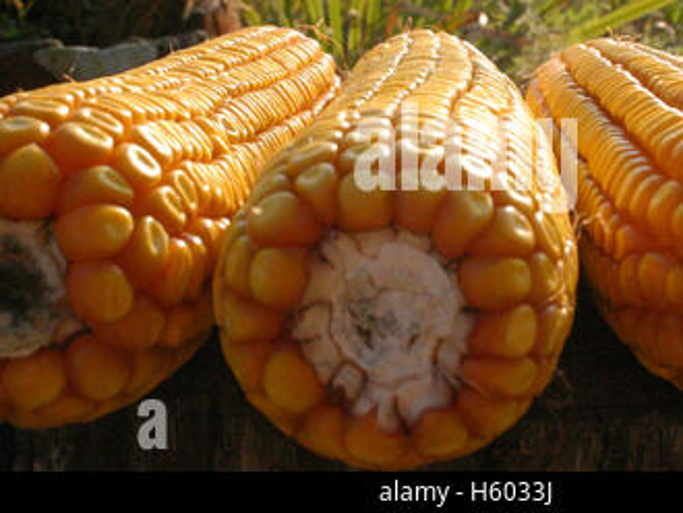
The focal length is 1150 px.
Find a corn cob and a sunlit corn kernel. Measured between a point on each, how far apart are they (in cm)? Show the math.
Corn cob: at (400, 263), depth ≈ 16.0 cm
Sunlit corn kernel: at (94, 232), depth ≈ 16.2 cm
Offset across the image ≈ 4.3 cm
Depth offset = 16.2 − 16.0 = 0.2 cm
Distance = √(offset across the image² + depth offset²) = √(4.3² + 0.2²) = 4.3 cm
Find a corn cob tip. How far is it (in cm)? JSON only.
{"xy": [383, 325], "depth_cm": 16.0}
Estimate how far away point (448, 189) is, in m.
0.161
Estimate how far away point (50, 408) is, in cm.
16.8
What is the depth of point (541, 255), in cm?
16.4
